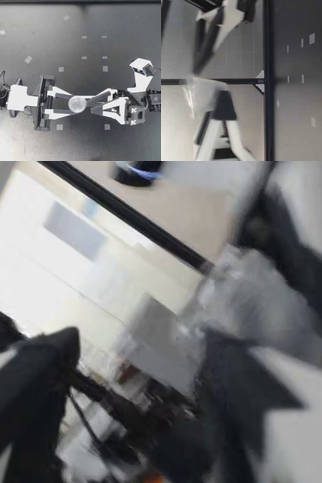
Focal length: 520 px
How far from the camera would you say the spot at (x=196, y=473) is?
about 77.5cm
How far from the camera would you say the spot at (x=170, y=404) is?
about 83.3cm
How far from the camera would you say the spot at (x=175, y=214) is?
about 89.1cm
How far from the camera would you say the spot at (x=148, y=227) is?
about 87.4cm
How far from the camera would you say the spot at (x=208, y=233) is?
about 88.6cm
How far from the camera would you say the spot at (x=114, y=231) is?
about 257.1cm
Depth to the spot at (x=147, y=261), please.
about 259.0cm
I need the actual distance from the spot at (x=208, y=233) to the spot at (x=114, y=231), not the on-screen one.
about 173.8cm
